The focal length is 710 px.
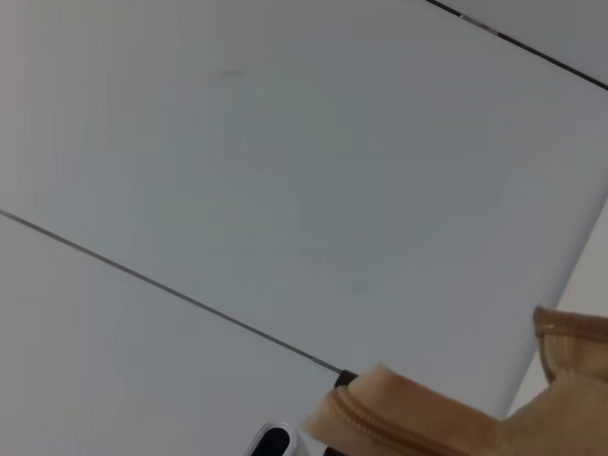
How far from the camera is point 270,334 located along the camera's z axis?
0.759 m

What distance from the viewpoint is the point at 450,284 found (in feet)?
2.547

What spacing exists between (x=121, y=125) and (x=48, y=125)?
7.5cm

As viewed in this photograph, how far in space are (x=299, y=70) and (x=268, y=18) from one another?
0.216 ft

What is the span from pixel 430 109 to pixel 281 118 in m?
0.163

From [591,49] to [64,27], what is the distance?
1.820 ft

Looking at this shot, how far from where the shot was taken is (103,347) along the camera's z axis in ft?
2.438

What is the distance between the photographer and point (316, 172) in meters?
0.764

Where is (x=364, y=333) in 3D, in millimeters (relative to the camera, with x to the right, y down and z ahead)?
(65, 114, 768)

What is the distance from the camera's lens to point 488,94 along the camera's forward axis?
778mm

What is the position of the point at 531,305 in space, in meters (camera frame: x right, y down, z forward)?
(0.247, 0.084, 0.784)

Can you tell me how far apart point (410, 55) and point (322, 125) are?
12.4cm

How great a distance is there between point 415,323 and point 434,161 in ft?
0.579

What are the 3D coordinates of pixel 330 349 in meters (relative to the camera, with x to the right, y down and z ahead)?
(0.028, 0.130, 0.764)

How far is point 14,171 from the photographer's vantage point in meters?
0.740

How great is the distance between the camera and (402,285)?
77.2 centimetres

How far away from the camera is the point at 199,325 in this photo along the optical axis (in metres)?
0.752

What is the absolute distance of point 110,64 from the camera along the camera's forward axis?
2.458 ft
